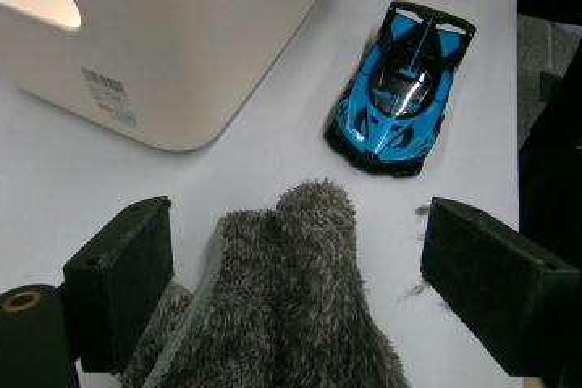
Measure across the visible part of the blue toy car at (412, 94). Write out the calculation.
Actual size ~ 6.4 cm
Edge pixels: (358, 70), (444, 108)
Size in the image = sqrt((444 - 358)**2 + (108 - 70)**2) = 94 px
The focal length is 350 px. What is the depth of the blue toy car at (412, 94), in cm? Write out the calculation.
Distance = focal length * actual size / size in the image = 350 * 6.4 / 94 = 23.8 cm
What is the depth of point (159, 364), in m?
0.119
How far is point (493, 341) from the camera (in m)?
0.075
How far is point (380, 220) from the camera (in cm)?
21.6
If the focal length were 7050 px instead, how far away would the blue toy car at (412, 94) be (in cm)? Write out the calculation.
Distance = focal length * actual size / size in the image = 7050 * 6.4 / 94 = 480.0 cm
